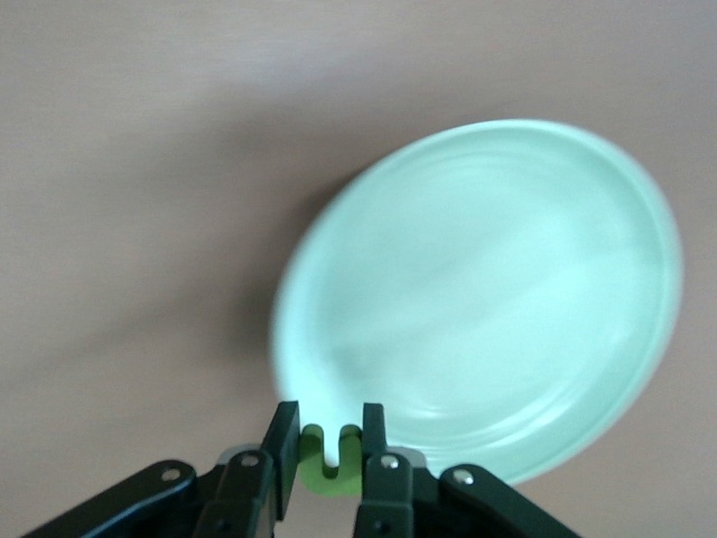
The camera is separated from the green plate near [482, 291] by 22.1 cm.
The depth of the surface at [491, 418] is 24.9 cm.
The surface at [306, 399] is at a depth of 21.4 cm.
